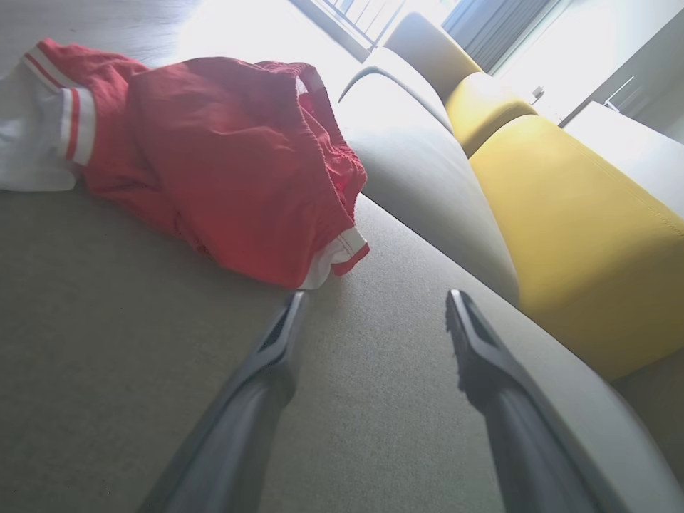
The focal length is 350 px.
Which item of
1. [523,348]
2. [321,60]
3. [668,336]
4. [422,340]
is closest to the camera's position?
[422,340]

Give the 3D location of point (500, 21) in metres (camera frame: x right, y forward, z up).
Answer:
(1.465, 3.133, 2.184)

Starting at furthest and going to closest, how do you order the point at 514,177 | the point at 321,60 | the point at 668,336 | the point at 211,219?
1. the point at 321,60
2. the point at 514,177
3. the point at 668,336
4. the point at 211,219

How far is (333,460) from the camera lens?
205mm

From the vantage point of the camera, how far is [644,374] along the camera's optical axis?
755mm

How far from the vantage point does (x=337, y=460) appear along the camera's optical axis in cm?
20.5

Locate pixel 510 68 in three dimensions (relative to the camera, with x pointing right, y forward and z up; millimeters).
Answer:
(1407, 2823, 1576)

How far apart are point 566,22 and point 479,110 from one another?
4.478 ft

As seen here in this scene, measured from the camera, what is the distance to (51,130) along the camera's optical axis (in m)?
0.214

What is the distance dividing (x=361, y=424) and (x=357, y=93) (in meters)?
1.095

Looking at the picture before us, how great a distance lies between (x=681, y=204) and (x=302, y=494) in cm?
129.5

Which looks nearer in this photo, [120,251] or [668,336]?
[120,251]

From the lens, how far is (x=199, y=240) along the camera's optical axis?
0.227 m

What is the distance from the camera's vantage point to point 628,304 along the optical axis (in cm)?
67.1

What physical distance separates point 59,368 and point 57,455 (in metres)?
0.038

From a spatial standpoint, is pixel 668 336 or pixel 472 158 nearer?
pixel 668 336

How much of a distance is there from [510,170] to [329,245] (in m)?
1.206

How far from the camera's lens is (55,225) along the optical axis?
206mm

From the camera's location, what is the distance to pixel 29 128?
229 mm

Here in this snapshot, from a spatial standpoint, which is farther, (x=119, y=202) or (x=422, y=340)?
(x=422, y=340)

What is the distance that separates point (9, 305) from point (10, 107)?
15.2 centimetres

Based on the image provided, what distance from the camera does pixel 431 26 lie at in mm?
2494

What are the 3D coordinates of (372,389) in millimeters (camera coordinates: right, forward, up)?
(23, 251, -98)
